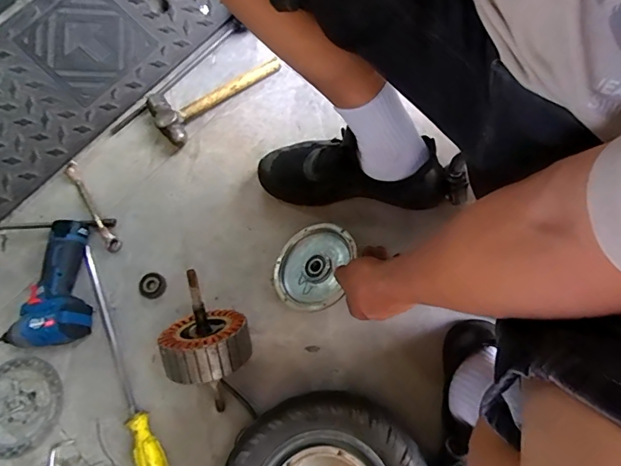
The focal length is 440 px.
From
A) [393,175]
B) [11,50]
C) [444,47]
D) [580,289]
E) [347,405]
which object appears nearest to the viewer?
[580,289]

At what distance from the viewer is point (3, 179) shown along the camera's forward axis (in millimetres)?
791

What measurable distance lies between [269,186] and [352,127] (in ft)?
0.582

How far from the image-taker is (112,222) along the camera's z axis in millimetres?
748

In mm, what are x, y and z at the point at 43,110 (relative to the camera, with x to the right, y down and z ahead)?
(-461, -212, 807)

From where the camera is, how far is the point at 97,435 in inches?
25.54

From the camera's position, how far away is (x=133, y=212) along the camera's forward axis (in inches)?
29.48

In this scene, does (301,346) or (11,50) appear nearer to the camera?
(301,346)

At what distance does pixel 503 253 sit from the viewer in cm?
26.7

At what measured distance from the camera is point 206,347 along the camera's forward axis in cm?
54.8

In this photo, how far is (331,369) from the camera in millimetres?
615

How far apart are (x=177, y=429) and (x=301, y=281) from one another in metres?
0.269

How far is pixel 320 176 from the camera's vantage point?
2.073ft

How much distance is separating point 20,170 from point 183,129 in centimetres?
28.5

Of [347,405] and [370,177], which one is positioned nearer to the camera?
[347,405]

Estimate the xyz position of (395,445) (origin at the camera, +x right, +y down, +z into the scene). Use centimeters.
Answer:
(10.0, 24.8, 50.5)

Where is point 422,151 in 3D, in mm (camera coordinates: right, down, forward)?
(155, -112, 592)

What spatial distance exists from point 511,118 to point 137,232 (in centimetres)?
60.0

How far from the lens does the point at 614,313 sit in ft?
0.709

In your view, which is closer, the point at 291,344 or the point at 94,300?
the point at 291,344

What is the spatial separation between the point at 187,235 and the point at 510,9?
568 mm

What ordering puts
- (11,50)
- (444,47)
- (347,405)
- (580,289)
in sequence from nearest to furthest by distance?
1. (580,289)
2. (444,47)
3. (347,405)
4. (11,50)

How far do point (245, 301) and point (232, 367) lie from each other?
0.128 metres
